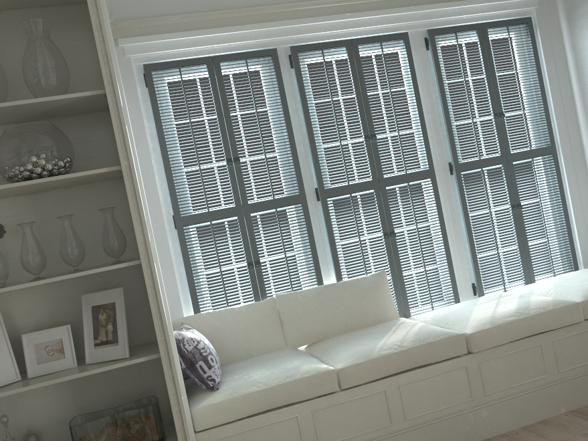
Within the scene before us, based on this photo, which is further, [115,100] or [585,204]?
[585,204]

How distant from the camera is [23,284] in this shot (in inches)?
94.1

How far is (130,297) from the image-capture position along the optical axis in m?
2.82

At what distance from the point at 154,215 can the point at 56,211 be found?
944 millimetres

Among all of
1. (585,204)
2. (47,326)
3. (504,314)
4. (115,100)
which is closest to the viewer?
(115,100)

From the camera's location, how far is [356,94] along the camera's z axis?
4018 mm

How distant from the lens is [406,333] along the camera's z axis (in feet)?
11.2

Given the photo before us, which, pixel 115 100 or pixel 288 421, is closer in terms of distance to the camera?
pixel 115 100

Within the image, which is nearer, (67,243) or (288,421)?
(67,243)

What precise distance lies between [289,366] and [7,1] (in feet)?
7.32

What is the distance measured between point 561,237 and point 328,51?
7.21 ft

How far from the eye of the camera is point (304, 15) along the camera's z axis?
156 inches

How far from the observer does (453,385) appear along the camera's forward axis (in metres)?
3.30

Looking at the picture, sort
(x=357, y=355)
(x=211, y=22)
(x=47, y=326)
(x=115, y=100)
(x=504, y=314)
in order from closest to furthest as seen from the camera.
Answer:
(x=115, y=100), (x=47, y=326), (x=357, y=355), (x=504, y=314), (x=211, y=22)

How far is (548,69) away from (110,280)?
3.53 m

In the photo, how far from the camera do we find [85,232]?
2776 mm

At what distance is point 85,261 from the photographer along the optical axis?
9.09 ft

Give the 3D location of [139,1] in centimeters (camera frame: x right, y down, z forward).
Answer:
(-96, -135, 369)

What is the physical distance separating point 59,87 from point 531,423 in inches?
121

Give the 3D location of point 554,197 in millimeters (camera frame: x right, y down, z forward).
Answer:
(1927, -168, 4406)

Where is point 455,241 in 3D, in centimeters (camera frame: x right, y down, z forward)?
(116, 15, 424)

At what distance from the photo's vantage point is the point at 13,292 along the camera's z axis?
268 cm

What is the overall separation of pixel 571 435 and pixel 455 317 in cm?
89
